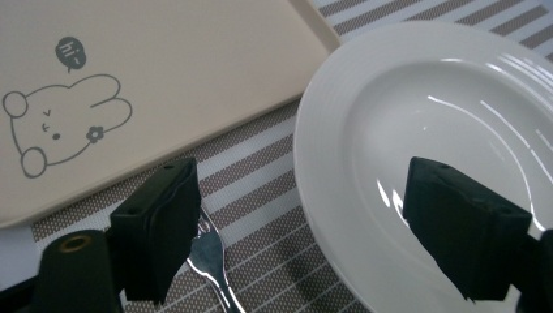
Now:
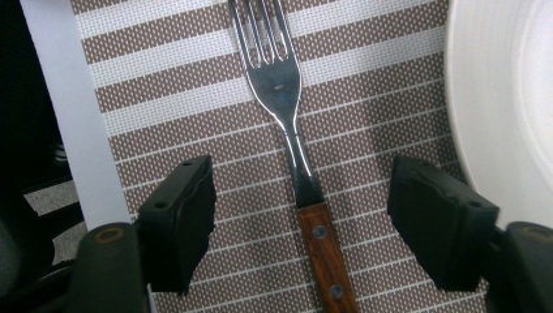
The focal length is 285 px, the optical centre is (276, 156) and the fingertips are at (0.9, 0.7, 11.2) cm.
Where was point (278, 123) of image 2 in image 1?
[212, 281]
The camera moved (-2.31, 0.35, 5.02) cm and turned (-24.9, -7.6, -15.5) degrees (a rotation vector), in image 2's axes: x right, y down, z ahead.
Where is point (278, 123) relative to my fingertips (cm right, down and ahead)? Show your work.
Match in image 1: (212, 281)
Lens distortion: small
With the camera's turn undone = (212, 281) rotated by (24.9, 7.6, 15.5) degrees = (242, 136)
Shift in x = 242 − 278 = -36 px
Pixels from centre = 242 − 276 = -34 px
Depth = (focal length × move right − pixels from centre × move ahead) / shift = (285 × (-2.31) − (-34) × 5.02) / (-36) = (-658.35 − (-170.68)) / (-36) = -487.67 / (-36) = 13.5 cm
Right of the camera = (x − centre x) × depth / focal length = (278 − 276) × 13.5 / 285 = 0.1 cm
Down from the camera = (y − centre y) × depth / focal length = (123 − 156) × 13.5 / 285 = -1.6 cm
Offset = (right, down, depth) − fingertips = (0.1, -1.6, 13.5) − (0.9, 0.7, 11.2) = (-0.8, -2.3, 2.3) cm
Is that point where the fingertips would close? no
